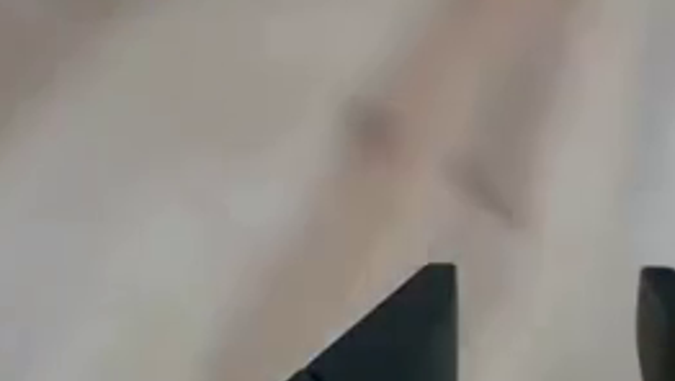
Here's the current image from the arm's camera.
Q1. Of the spot at pixel [609, 184] and the spot at pixel [52, 57], which sits deeper in the scene?
A1. The spot at pixel [609, 184]

Q2. Tell me the distance from the viewpoint to the spot at pixel [163, 258].
A2. 26.7 centimetres

Q3. How far is the spot at pixel [274, 55] from the spot at pixel [145, 158]?
A3. 6.4 centimetres

Q4. Is the camera more than 20 centimetres away from the spot at pixel [408, 57]?
A4. Yes

Q5. Judging from the image, how far is the spot at pixel [609, 184] from the spot at pixel [305, 297]?
A5. 14.5 centimetres

